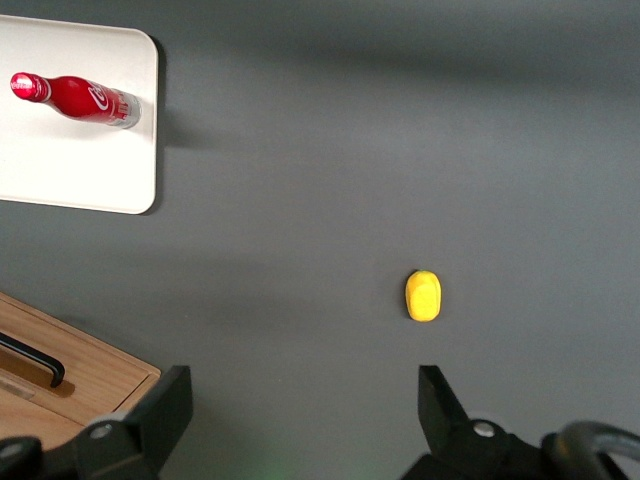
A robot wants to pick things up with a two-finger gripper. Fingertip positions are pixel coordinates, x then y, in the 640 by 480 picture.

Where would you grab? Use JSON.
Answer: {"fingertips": [[398, 294], [442, 292]]}

